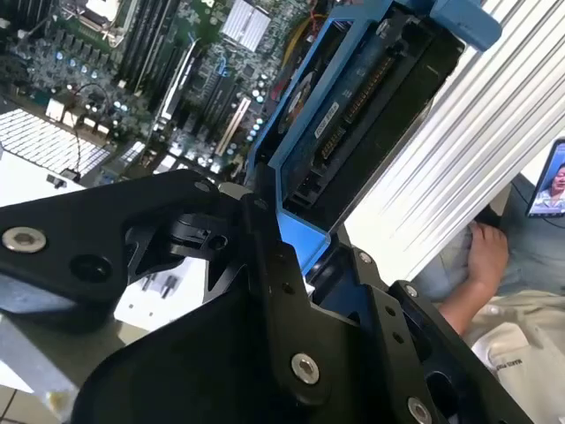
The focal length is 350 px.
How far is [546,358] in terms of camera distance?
2.196ft

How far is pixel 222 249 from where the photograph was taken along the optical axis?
10.7cm

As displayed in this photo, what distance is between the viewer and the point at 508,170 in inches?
20.58

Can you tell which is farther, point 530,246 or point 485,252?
point 530,246

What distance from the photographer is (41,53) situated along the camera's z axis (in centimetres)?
42.0

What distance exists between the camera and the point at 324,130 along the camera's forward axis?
130mm

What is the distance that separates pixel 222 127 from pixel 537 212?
0.631 metres

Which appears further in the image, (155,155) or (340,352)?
(155,155)

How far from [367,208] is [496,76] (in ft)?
0.810

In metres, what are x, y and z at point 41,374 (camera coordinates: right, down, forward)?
(-0.042, 0.029, 0.060)

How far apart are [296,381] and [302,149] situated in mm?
98

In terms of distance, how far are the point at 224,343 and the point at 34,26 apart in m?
0.498

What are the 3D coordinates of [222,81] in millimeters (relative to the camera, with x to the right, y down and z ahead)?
(-75, -163, 439)

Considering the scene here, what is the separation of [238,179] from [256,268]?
395 mm

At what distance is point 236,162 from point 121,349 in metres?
0.435

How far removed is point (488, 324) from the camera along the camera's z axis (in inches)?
29.34

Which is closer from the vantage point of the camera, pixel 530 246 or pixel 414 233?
pixel 414 233

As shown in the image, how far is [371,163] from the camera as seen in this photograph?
0.124 meters

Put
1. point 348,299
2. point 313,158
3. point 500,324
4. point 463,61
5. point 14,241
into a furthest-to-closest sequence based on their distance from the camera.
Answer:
point 500,324
point 463,61
point 313,158
point 348,299
point 14,241

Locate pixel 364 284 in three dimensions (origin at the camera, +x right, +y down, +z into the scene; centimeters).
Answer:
(2.4, 2.2, 10.4)

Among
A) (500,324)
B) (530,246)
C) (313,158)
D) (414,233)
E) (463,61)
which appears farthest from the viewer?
(530,246)

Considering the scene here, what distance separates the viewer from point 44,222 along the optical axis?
0.070 metres

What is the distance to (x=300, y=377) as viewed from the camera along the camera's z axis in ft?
0.203
